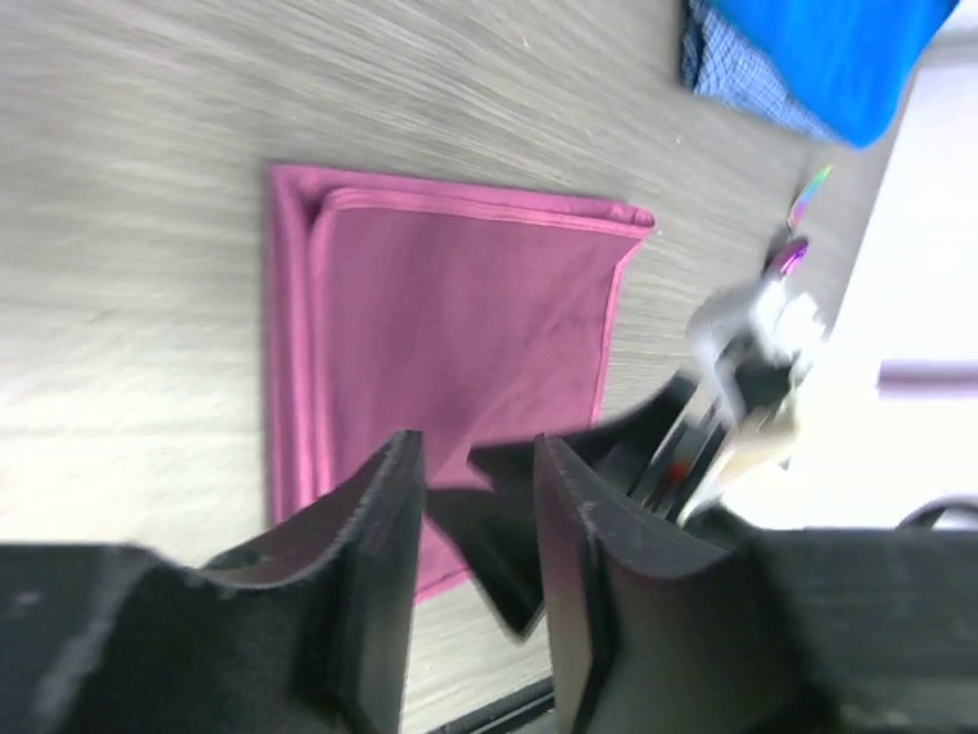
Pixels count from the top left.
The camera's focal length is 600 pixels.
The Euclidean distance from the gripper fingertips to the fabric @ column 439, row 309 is 17.7 centimetres.
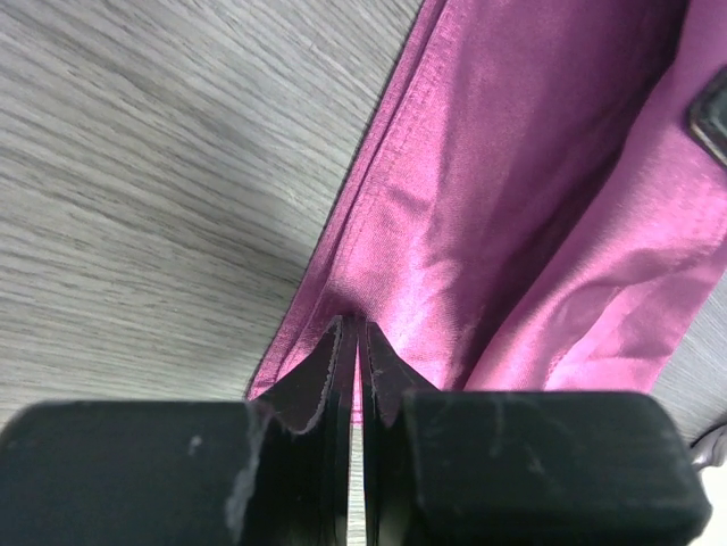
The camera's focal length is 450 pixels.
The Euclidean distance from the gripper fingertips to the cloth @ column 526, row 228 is 7.9 centimetres.
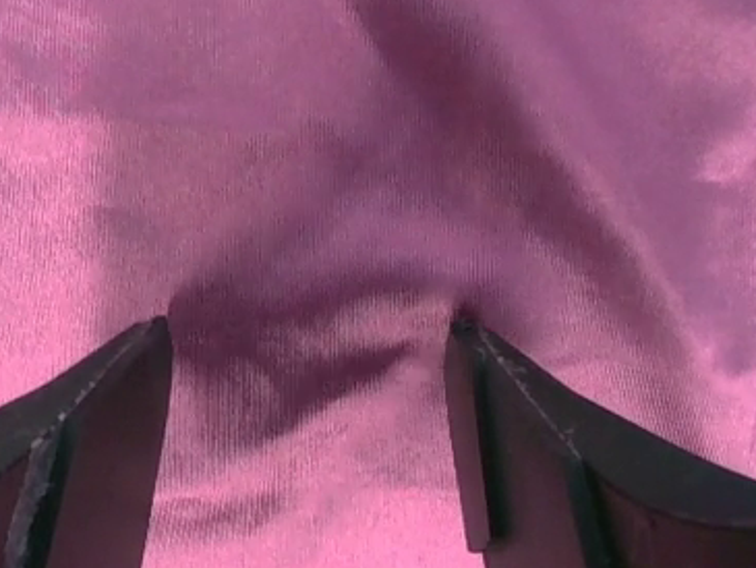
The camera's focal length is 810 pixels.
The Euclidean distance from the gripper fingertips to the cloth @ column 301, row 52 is 5.3 centimetres.
